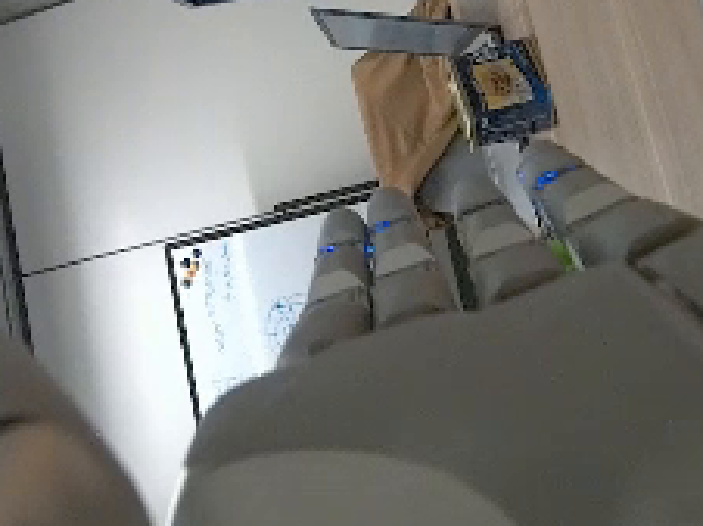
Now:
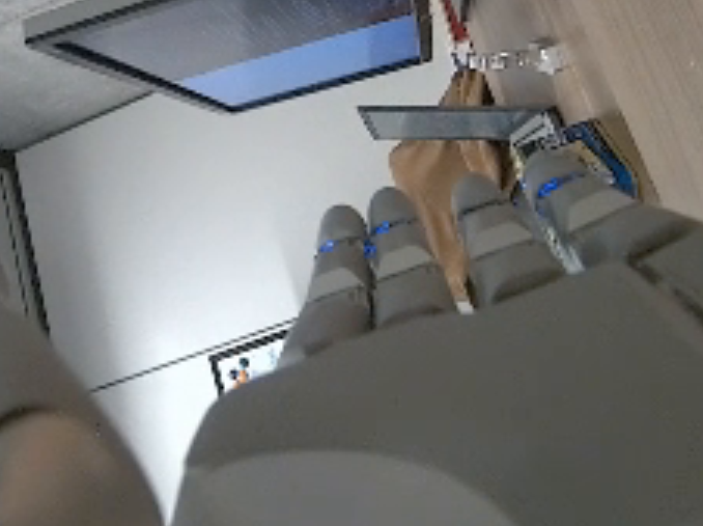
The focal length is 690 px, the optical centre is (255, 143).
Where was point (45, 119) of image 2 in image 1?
out of view
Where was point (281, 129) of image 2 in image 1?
[244, 27]
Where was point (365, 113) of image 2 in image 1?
[321, 16]
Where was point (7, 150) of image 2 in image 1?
out of view
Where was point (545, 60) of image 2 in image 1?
out of view
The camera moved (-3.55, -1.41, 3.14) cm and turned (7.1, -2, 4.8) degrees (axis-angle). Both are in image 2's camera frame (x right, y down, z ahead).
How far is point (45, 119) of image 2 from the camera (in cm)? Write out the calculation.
In image 1: out of view, so can't triangulate
Depth ≈ 249.4 cm
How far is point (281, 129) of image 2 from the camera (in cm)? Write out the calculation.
In image 1: (244, 27)
Lens distortion: small, but non-square pixels can throw off triangulation
Depth ≈ 238.2 cm
